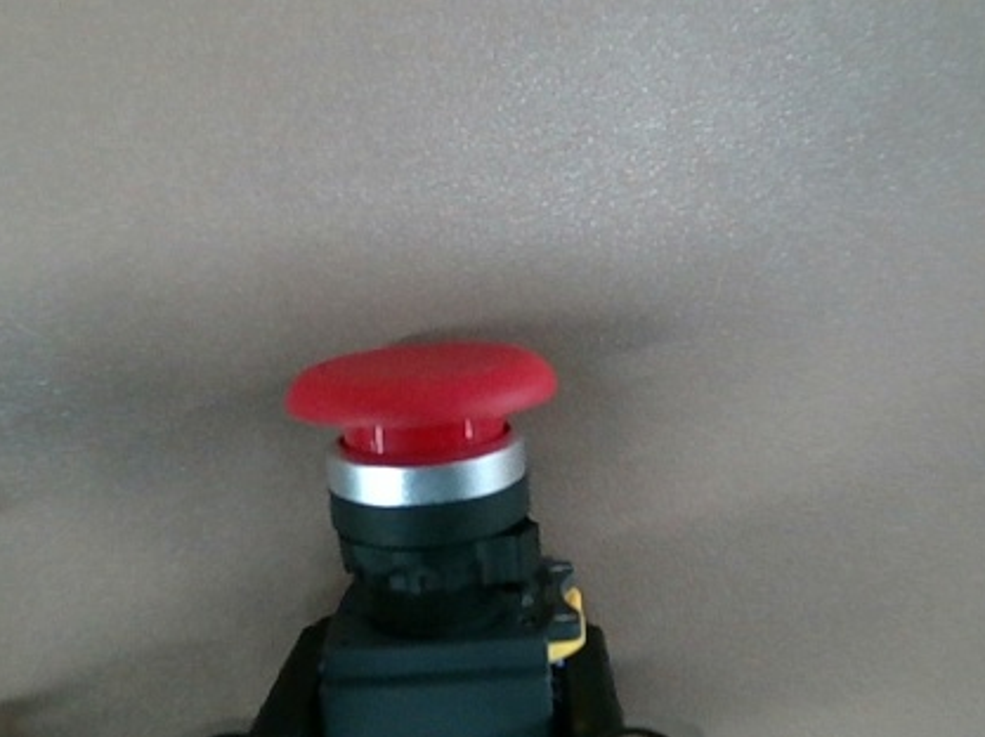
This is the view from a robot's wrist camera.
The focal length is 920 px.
(1) Tell me how long the red button located at (435, 402) is, end to end. Reply in plain English.
Solution: At its longest, the red button located at (435, 402) measures roughly 3.7 cm.
(2) Looking at this photo, what's the depth of the red button located at (435, 402)? Reply in plain English.
Solution: The red button located at (435, 402) lies at roughly 12.7 cm from the camera.
